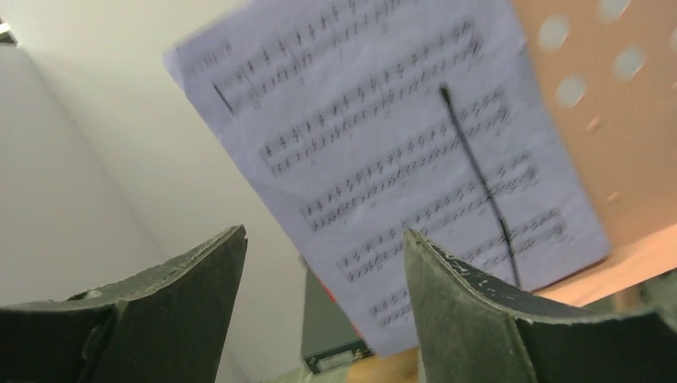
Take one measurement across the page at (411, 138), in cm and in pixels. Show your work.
Actual span ~ 20.7 cm
Opposite edges: (266, 205), (535, 81)
Span in pixels = sqrt((535 - 266)**2 + (205 - 81)**2) = 296 px
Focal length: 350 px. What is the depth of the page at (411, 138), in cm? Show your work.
Depth = focal length * actual span / span in pixels = 350 * 20.7 / 296 = 24.5 cm
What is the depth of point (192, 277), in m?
0.10
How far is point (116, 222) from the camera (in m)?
0.65
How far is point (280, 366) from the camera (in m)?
0.90
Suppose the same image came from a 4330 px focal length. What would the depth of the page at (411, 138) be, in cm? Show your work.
Depth = focal length * actual span / span in pixels = 4330 * 20.7 / 296 = 302.8 cm
